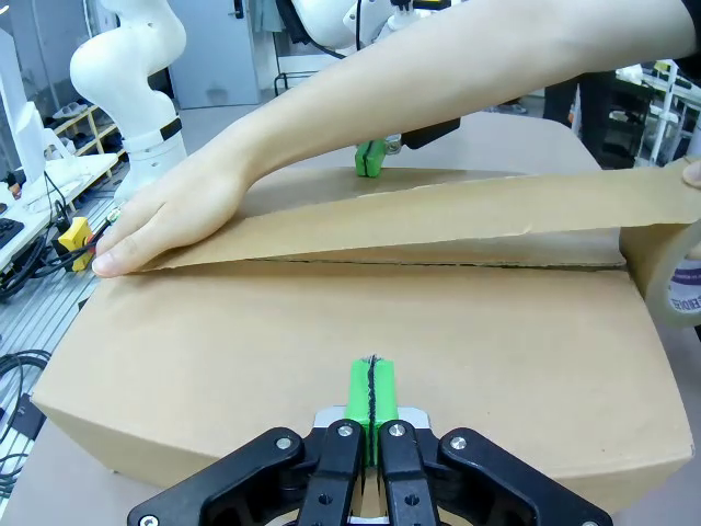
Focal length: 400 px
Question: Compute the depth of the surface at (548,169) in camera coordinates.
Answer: 52.3 cm

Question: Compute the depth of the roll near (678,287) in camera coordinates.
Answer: 18.8 cm

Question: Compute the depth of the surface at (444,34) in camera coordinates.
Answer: 21.3 cm

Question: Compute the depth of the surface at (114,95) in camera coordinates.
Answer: 50.9 cm

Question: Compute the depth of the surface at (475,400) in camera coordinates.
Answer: 14.8 cm

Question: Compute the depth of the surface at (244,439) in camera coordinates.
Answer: 14.3 cm

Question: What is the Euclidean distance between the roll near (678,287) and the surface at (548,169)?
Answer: 38.3 cm

